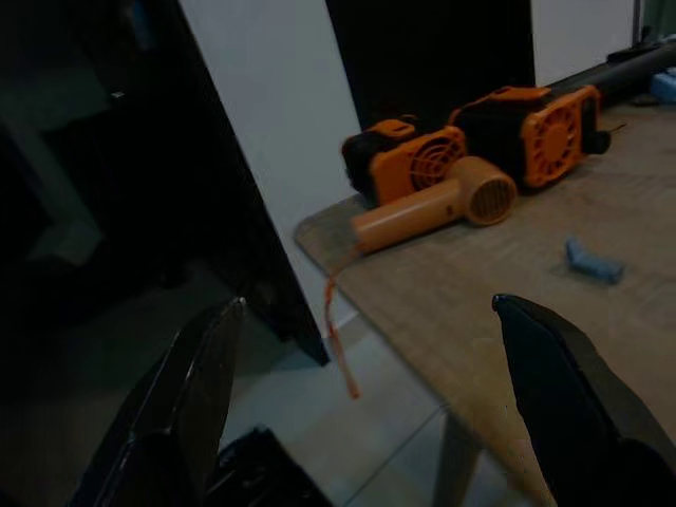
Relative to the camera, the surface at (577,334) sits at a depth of 8.3 cm.
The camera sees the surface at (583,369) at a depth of 7.5 cm.
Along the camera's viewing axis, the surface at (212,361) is 8.5 cm out.
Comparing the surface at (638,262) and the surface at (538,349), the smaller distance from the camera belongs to the surface at (538,349).
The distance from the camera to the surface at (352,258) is 35.0 cm.
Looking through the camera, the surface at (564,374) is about 7.8 cm away.
